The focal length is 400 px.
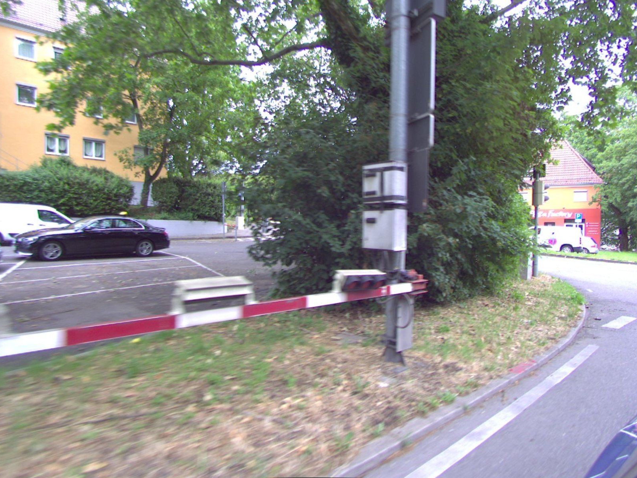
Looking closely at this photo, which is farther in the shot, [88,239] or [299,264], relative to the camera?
[88,239]

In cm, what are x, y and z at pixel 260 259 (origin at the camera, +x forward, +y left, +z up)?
(614, 91, -31)

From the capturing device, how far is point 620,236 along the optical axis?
59325 millimetres

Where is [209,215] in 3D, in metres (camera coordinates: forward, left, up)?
(27.81, 7.71, 1.63)

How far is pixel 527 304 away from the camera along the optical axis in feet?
23.8

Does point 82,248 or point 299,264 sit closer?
point 299,264

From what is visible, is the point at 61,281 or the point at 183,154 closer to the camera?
the point at 61,281

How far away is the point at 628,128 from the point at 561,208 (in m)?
8.70

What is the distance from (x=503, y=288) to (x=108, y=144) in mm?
27196

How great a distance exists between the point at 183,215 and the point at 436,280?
882 inches

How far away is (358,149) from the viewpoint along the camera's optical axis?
6096 millimetres

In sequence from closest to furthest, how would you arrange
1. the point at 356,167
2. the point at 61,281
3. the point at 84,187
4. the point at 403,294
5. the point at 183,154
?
the point at 356,167 → the point at 403,294 → the point at 61,281 → the point at 84,187 → the point at 183,154

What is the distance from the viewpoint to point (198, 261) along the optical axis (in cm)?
1373

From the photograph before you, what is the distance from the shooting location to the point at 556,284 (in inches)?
414

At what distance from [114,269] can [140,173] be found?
19.2 m

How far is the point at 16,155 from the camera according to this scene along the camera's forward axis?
23.9 m

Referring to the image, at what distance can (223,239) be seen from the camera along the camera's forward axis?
2471cm

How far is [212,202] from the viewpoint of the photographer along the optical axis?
27.1m

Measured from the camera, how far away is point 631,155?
33.5m

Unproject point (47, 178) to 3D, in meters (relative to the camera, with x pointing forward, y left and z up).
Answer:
(20.02, 13.82, 2.96)

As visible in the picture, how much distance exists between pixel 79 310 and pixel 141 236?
8.57 m

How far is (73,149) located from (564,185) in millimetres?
43463

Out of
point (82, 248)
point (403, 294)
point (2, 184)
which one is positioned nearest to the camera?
point (403, 294)
